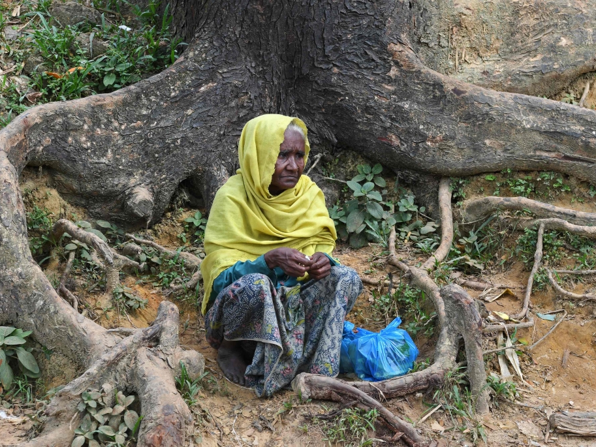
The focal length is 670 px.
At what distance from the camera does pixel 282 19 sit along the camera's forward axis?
5.33m

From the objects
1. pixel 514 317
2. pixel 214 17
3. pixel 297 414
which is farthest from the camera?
pixel 214 17

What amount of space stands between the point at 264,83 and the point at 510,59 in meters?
2.23

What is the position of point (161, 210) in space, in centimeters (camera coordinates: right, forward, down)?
(-108, 533, -10)

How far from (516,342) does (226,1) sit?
3.35m

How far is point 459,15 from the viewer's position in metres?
5.98

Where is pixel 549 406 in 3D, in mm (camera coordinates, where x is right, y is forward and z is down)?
(1431, 3830, 1044)

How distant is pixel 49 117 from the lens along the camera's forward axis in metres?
4.72

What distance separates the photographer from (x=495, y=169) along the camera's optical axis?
5297 mm

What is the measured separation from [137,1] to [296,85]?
1.94 meters

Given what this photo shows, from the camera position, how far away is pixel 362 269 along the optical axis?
16.6ft

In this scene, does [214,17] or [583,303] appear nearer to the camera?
[583,303]

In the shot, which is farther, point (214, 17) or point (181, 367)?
point (214, 17)

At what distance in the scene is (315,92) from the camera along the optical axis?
5489 mm

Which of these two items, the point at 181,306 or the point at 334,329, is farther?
the point at 181,306

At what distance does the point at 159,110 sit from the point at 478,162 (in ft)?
8.26

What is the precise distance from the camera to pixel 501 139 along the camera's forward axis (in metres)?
5.24

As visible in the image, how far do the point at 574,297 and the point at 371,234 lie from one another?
160cm

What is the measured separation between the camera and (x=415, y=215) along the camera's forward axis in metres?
5.47

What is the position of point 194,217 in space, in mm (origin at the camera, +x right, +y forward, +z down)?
(-833, 5421, -47)

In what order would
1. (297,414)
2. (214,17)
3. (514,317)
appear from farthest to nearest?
(214,17)
(514,317)
(297,414)

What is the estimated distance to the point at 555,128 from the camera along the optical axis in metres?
5.21

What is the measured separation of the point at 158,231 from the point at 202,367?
177 centimetres
